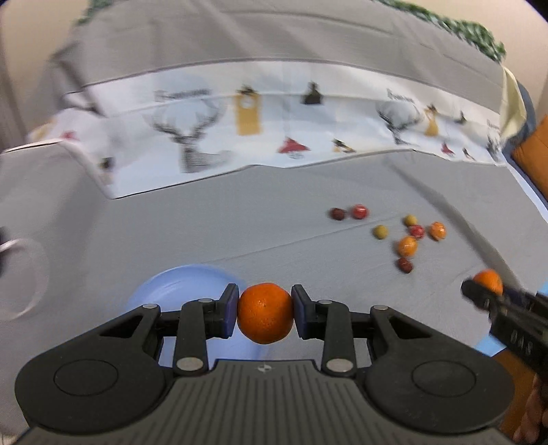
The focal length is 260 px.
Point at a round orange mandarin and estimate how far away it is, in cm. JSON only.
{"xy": [265, 312], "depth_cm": 12.2}
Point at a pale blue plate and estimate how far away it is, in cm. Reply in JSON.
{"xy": [185, 290], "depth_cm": 35.5}
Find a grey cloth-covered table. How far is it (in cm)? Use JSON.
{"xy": [205, 223], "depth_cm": 45.6}
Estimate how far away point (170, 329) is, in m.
0.090
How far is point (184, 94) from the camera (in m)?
0.522
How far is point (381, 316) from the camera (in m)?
0.087
